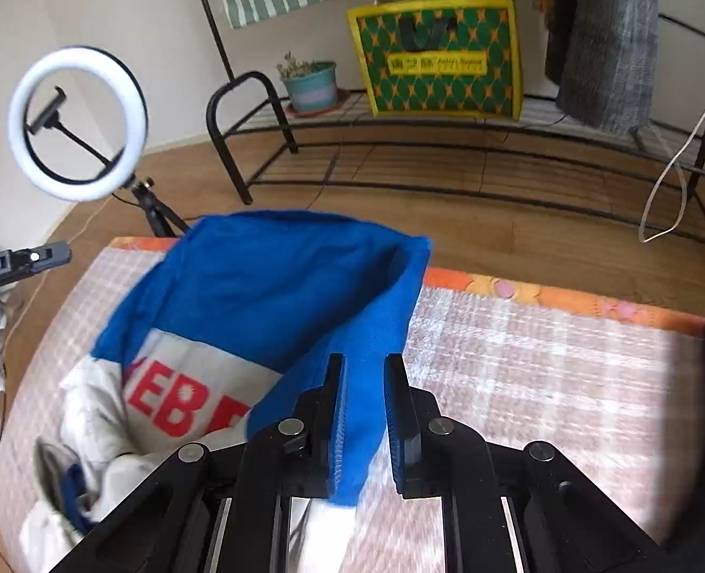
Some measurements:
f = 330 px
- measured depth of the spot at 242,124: 33.9 in
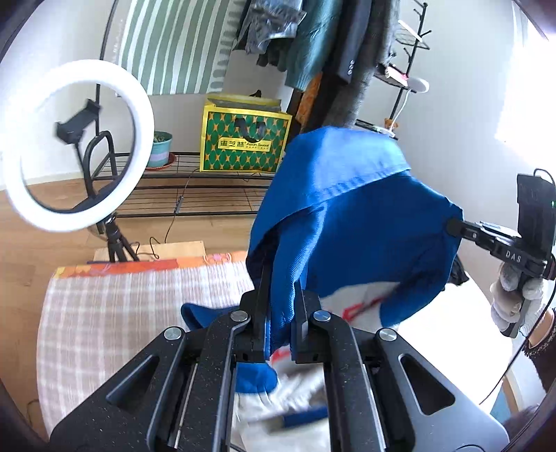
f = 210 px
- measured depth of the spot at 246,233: 35.5 in
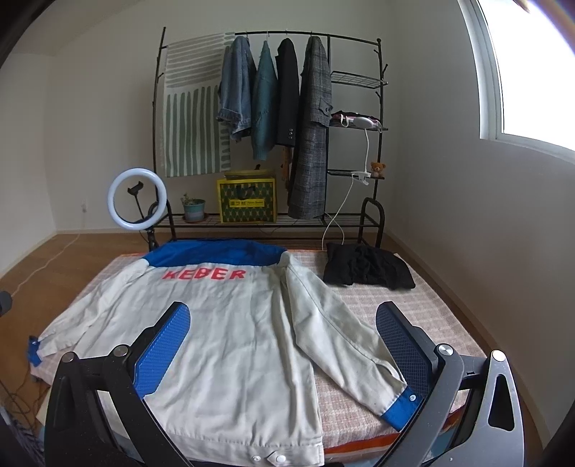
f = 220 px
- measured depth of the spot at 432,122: 39.2 in
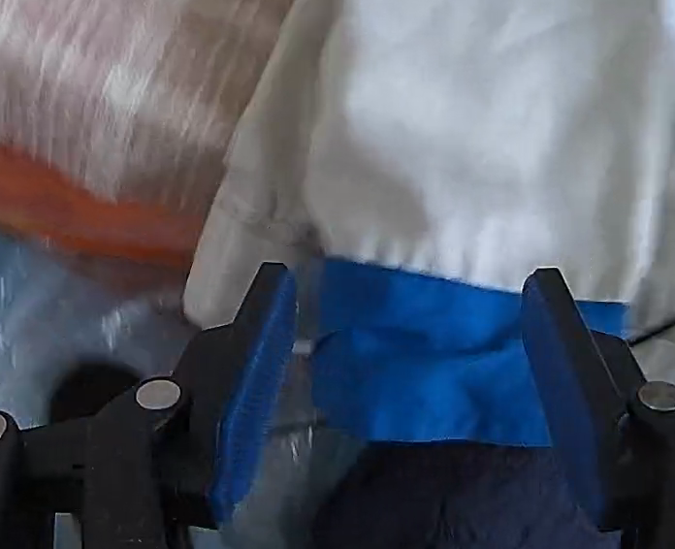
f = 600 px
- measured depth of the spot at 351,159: 6.4 in
